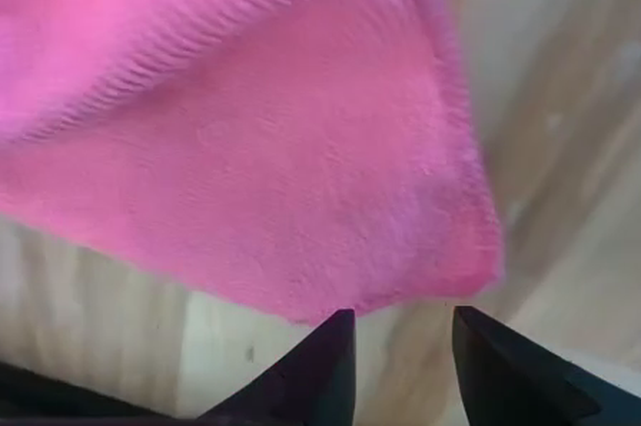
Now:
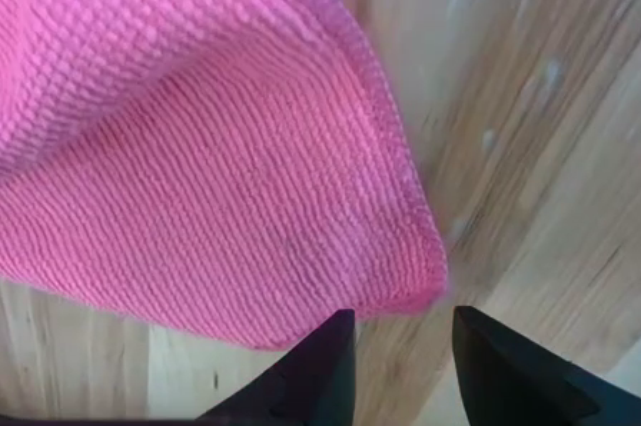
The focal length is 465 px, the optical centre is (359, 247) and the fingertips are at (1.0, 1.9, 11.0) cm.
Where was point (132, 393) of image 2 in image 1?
[165, 360]
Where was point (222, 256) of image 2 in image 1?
[273, 226]
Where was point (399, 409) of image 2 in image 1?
[432, 396]
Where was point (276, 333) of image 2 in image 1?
[318, 308]
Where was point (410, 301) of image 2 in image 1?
[458, 284]
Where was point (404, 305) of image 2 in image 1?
[451, 287]
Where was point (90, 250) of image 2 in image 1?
[139, 213]
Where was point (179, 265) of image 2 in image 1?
[225, 233]
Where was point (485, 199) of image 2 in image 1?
[547, 184]
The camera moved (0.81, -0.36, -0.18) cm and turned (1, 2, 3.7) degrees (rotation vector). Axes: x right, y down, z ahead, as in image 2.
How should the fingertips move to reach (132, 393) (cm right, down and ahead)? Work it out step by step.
Same point in image 1: (165, 360)
Lens distortion: small
Without the rotation = (165, 360) rotated by (-1, -2, -3.7) degrees = (153, 383)
Disparity in x = 153 − 132 = 21 px
Pixels from centre = 153 − 359 = -206 px
Depth = (focal length × move right − pixels from centre × move ahead) / disparity = (465 × 0.81 − (-206) × (-0.18)) / 21 = (376.65 − 37.08) / 21 = 339.57 / 21 = 16.2 cm
Right of the camera = (x − centre x) × depth / focal length = (132 − 359) × 16.2 / 465 = -7.9 cm
Down from the camera = (y − centre y) × depth / focal length = (393 − 247) × 16.2 / 465 = 5.1 cm
Offset = (right, down, depth) − fingertips = (-7.9, 5.1, 16.2) − (1.0, 1.9, 11.0) = (-8.9, 3.2, 5.2) cm
Between the fingers? no
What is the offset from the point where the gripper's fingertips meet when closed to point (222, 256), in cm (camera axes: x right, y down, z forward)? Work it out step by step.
Same point in image 1: (273, 226)
Lens distortion: small
Without the rotation = (273, 226) rotated by (-1, -2, -3.7) degrees = (255, 240)
Disparity in x = 255 − 222 = 33 px
Pixels from centre = 255 − 359 = -104 px
Depth = (focal length × move right − pixels from centre × move ahead) / disparity = (465 × 0.81 − (-104) × (-0.18)) / 33 = (376.65 − 18.72) / 33 = 357.93 / 33 = 10.8 cm
Right of the camera = (x − centre x) × depth / focal length = (222 − 359) × 10.8 / 465 = -3.2 cm
Down from the camera = (y − centre y) × depth / focal length = (256 − 247) × 10.8 / 465 = 0.2 cm
Offset = (right, down, depth) − fingertips = (-3.2, 0.2, 10.8) − (1.0, 1.9, 11.0) = (-4.2, -1.7, -0.2) cm
Between the fingers? maybe
